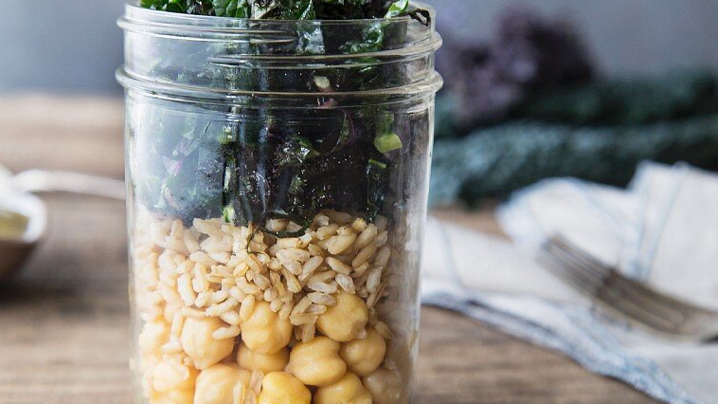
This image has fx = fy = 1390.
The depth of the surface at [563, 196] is 22.9 in.
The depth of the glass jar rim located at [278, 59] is 13.9 in.
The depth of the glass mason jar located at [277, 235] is 14.1 in.
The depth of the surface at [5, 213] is 21.7 in.
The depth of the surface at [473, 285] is 20.2 in.
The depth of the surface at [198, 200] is 14.3 in.
